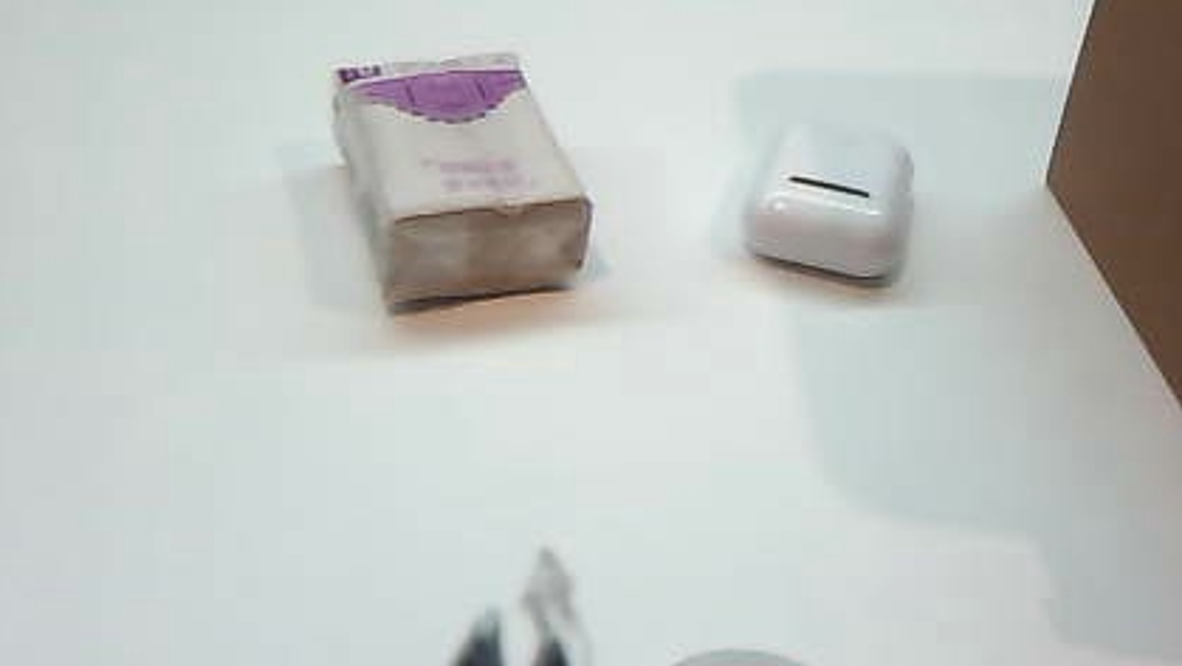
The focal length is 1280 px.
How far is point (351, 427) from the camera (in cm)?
28.8
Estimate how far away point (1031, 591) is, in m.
0.264
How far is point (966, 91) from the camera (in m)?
0.427
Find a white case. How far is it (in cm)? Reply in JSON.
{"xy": [833, 198], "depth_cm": 33.3}
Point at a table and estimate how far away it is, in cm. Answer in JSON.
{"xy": [57, 424], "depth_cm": 28.3}
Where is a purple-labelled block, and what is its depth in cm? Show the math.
Position in the image: (455, 176)
Opposite edges: (352, 190), (571, 162)
Size in pixels = √((571 - 352)² + (190 - 162)²) = 221 px
True size ≈ 5.6 cm
Depth = focal length · true size / size in pixels = 1280 · 5.6 / 221 = 32.4 cm
